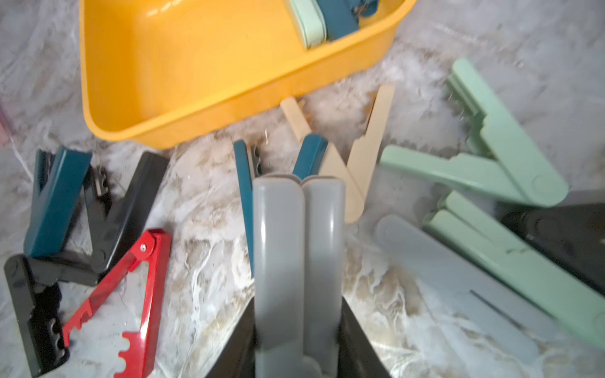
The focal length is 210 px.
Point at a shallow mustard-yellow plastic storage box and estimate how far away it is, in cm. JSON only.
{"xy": [187, 66], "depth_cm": 29.5}
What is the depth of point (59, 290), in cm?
27.5
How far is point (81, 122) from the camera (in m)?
0.33
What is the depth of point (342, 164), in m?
0.21
